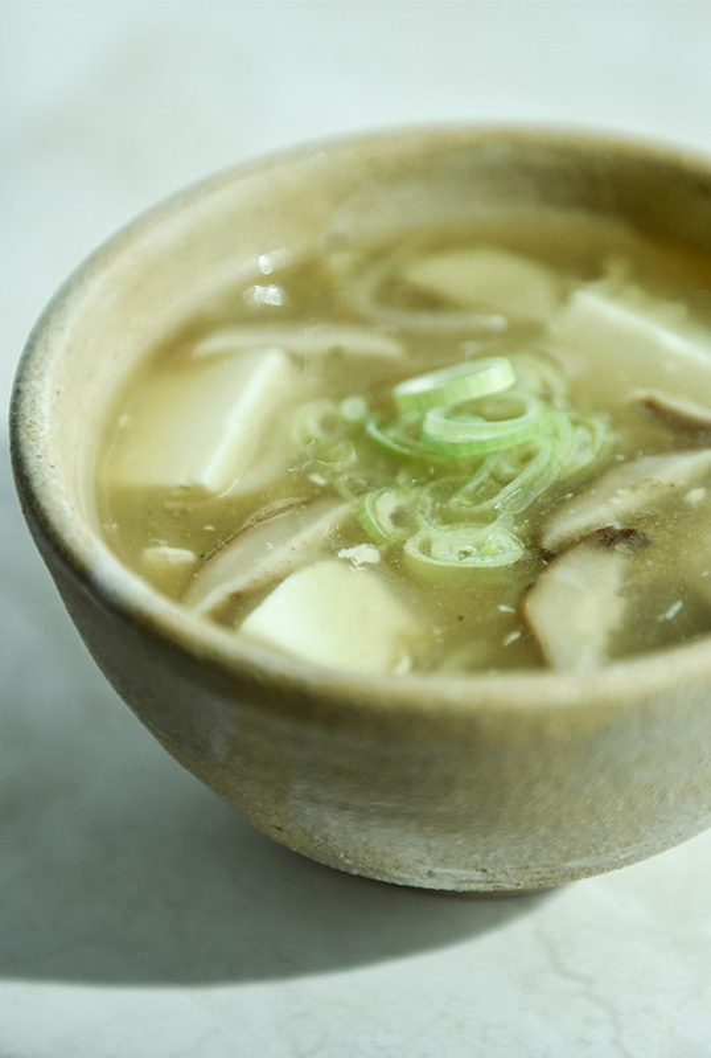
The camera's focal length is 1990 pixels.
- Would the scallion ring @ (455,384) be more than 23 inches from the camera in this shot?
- Nope
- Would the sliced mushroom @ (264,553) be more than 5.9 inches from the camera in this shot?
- Yep
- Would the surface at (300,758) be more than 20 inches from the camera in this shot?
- Nope
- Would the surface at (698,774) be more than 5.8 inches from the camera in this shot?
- Yep
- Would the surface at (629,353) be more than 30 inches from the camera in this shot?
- Nope
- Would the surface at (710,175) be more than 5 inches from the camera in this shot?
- Yep
